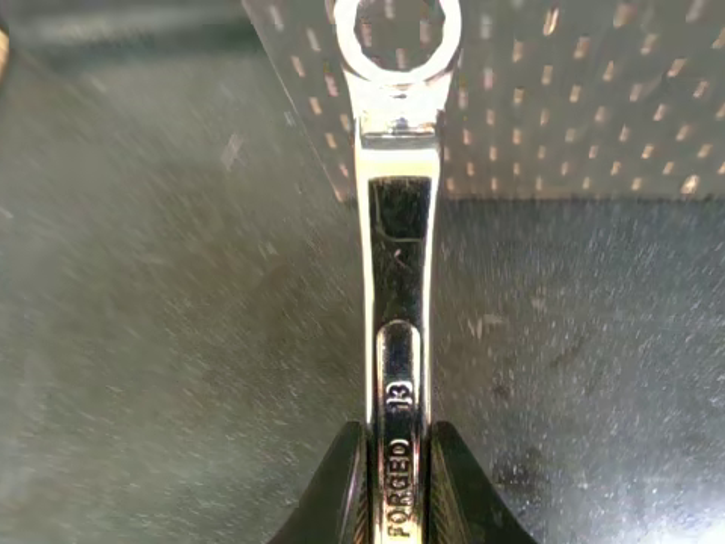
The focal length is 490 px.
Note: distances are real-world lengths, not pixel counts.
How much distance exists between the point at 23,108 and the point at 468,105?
43.3cm

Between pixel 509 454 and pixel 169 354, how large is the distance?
8.79 inches

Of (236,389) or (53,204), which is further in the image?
(53,204)

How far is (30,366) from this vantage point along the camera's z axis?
1.185ft

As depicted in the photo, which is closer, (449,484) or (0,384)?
(449,484)

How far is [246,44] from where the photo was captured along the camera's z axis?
0.41 meters

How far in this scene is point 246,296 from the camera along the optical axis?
0.33 metres

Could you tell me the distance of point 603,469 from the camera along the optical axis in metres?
0.24

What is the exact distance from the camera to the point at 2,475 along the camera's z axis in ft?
1.11

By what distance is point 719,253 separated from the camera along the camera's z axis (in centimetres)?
25.4

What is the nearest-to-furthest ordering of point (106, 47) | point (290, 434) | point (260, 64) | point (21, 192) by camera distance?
point (290, 434) → point (260, 64) → point (21, 192) → point (106, 47)

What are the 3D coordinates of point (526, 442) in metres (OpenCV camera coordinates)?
(0.086, 0.089, 0.252)

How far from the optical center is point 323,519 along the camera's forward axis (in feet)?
0.22

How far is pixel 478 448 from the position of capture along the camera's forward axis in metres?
0.26

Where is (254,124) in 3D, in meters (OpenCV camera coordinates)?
(-0.081, -0.112, 0.376)

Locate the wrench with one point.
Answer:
(399, 302)

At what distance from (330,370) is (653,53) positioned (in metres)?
0.23
